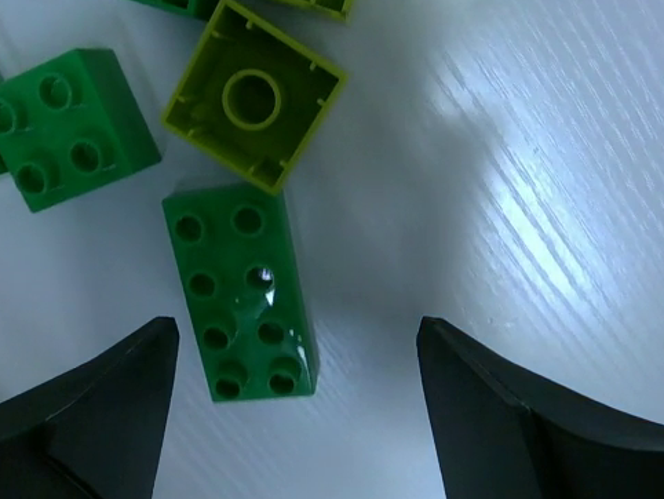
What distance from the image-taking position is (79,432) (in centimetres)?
8.3

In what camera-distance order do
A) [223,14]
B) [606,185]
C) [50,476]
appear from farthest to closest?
[606,185] > [223,14] > [50,476]

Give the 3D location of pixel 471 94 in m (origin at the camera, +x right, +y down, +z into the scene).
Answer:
(0.034, -0.038, 0.135)

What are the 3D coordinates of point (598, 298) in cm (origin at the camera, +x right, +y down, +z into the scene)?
(7.2, 1.3, 15.0)

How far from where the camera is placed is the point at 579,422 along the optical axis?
0.080 m

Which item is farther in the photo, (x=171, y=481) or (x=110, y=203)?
(x=171, y=481)

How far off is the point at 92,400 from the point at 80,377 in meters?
0.012

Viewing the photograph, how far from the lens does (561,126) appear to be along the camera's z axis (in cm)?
13.6

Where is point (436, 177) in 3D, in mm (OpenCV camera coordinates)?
(27, -19, 142)

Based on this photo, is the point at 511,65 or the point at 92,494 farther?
the point at 511,65

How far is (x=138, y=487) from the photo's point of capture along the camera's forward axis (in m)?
0.113

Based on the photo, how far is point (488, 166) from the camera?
0.140 metres

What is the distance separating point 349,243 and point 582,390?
3.17 inches

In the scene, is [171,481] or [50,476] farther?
[171,481]

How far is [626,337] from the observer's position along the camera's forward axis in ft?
0.500

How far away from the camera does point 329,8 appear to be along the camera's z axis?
0.111 metres

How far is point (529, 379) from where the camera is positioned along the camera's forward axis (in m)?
0.100

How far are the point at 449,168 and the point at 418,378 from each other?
0.062 metres

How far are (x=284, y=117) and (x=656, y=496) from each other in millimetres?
98

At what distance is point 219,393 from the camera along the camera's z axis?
0.155 metres

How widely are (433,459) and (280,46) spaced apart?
12.9cm

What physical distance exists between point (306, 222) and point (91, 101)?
0.061 m

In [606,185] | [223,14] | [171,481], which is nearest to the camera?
[223,14]
